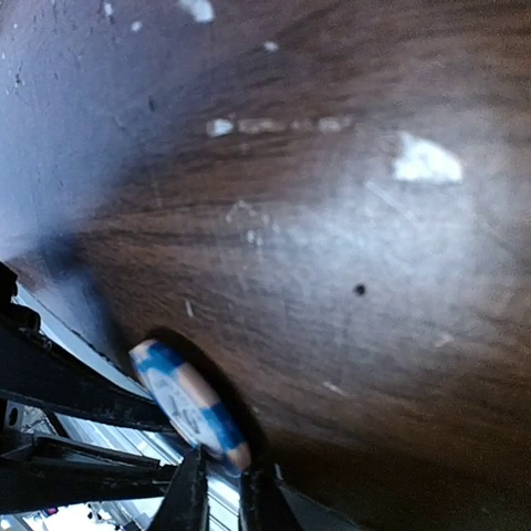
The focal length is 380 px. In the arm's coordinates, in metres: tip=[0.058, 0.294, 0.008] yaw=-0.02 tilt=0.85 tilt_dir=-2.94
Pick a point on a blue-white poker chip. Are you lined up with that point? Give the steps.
Blue-white poker chip: at (198, 415)
Where the gripper would land if it went straight down: (223, 464)
Offset right in the picture ≈ -0.001 m
Offset up in the picture ≈ 0.029 m
Picture right, in the arm's axes = (cos(yaw), sin(yaw)) = (cos(-0.02), sin(-0.02)) = (1.000, -0.020)
Picture up, in the arm's axes = (-sin(yaw), cos(yaw)) = (0.020, 1.000)
Move = offset right × picture right + offset up × picture up = -0.001 × (1.000, -0.020) + 0.029 × (0.020, 1.000) = (0.000, 0.029) m
Target = tip + move = (0.058, 0.294) + (0.000, 0.029) = (0.058, 0.323) m
Distance to move = √(0.000² + 0.029²) = 0.029 m
Lined up (within 0.02 m)? 0.029 ≥ 0.02, so no
